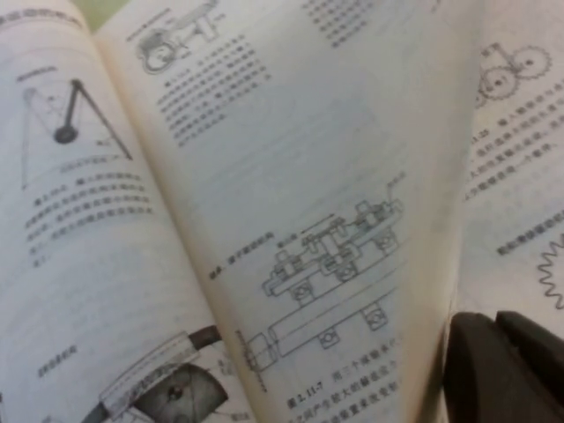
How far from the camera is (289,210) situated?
7.49 inches

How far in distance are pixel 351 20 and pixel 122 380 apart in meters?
0.160

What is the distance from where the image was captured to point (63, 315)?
17.9 cm

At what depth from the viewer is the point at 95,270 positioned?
18.8cm

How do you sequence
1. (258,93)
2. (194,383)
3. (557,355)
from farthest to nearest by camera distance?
1. (258,93)
2. (194,383)
3. (557,355)

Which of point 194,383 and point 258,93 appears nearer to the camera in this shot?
point 194,383

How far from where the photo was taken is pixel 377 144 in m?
0.190

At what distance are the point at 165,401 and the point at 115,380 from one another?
21 millimetres

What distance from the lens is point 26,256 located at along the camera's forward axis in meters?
0.193

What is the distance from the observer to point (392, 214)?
0.178m

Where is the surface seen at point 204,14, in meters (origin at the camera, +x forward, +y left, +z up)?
(0.243, 0.033, 0.093)

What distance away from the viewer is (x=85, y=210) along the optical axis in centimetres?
19.8

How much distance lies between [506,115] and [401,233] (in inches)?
2.09

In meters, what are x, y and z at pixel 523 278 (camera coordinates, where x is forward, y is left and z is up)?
(0.159, -0.073, -0.017)

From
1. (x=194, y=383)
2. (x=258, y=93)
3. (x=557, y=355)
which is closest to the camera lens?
(x=557, y=355)

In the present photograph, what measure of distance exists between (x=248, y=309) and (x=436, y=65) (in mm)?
111

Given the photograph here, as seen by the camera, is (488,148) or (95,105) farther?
(95,105)

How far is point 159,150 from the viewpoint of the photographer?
0.718ft

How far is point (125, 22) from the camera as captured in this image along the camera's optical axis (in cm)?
25.6

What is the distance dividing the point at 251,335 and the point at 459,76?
4.58 inches

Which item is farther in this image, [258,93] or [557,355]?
[258,93]

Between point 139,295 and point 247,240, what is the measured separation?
0.041 metres

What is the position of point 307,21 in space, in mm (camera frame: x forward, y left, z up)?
(224, -12, 83)
